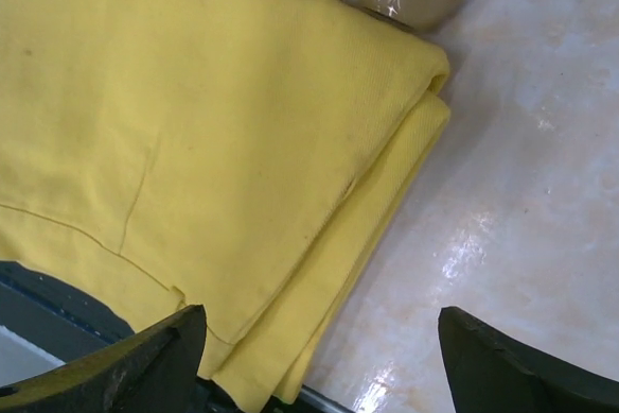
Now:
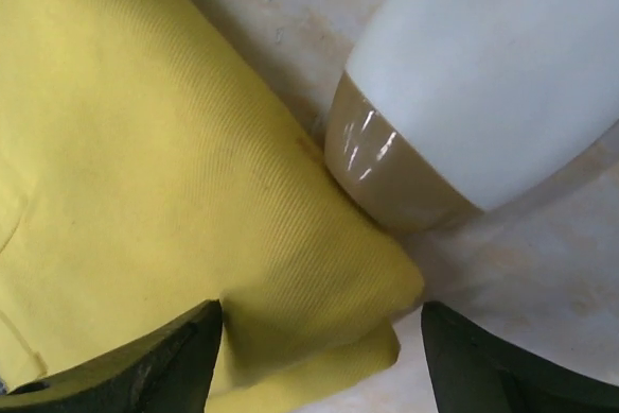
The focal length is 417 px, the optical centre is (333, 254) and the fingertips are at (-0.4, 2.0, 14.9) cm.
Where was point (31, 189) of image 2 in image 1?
[153, 139]
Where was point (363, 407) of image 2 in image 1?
[437, 211]
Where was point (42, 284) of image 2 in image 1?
[170, 217]
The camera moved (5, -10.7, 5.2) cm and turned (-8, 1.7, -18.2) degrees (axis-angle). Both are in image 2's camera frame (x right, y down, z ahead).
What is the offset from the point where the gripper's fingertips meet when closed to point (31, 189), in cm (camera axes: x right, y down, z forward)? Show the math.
Same point in image 1: (153, 139)
Lens distortion: small
With the camera's turn undone = (153, 139) rotated by (8, -1.7, 18.2) degrees = (185, 15)
Parallax in y = 15 - 189 = -174 px
Pixels from centre = 15 - 254 = -239 px
Depth = (focal length × move down - pixels from centre × move ahead) / parallax = (417 × (-10.7) - (-239) × 5.2) / (-174) = (-4461.9 - (-1242.8)) / (-174) = -3219.1 / (-174) = 18.5 cm
Right of the camera ≈ -13.6 cm
Down from the camera ≈ -2.9 cm
Offset = (right, down, depth) - fingertips = (-13.6, -2.9, 18.5) - (-0.4, 2.0, 14.9) = (-13.2, -4.9, 3.6) cm
If I closed now, would that point be between the fingertips? no
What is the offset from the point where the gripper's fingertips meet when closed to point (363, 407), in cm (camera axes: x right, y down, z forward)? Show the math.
Same point in image 1: (437, 211)
Lens distortion: small
With the camera's turn undone = (437, 211) rotated by (8, -1.7, 18.2) degrees = (443, 186)
Parallax in y = 186 - 407 = -221 px
Pixels from centre = 186 - 254 = -68 px
Depth = (focal length × move down - pixels from centre × move ahead) / parallax = (417 × (-10.7) - (-68) × 5.2) / (-221) = (-4461.9 - (-353.6)) / (-221) = -4108.3 / (-221) = 18.6 cm
Right of the camera = (x - centre x) × depth / focal length = (363 - 333) × 18.6 / 417 = 1.3 cm
Down from the camera = (y - centre y) × depth / focal length = (407 - 254) × 18.6 / 417 = 6.8 cm
Offset = (right, down, depth) - fingertips = (1.3, 6.8, 18.6) - (-0.4, 2.0, 14.9) = (1.7, 4.8, 3.7) cm
If I closed now, would that point be between the fingertips? no
